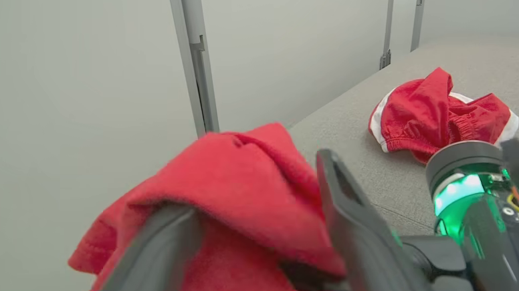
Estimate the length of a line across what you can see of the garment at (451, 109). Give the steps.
Physical size ≈ 17.1 cm
Endpoints: (371, 132), (497, 97)
Apparent size = √((497 − 371)² + (132 − 97)²) = 131 px
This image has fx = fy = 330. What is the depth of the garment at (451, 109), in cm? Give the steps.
Depth = focal length × physical size ÷ apparent size = 330 × 17.1 ÷ 131 = 43.1 cm
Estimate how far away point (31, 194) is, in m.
0.501
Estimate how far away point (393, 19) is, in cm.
144.9
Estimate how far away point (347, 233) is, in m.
0.076
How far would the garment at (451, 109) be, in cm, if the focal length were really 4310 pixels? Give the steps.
Depth = focal length × physical size ÷ apparent size = 4310 × 17.1 ÷ 131 = 562.6 cm
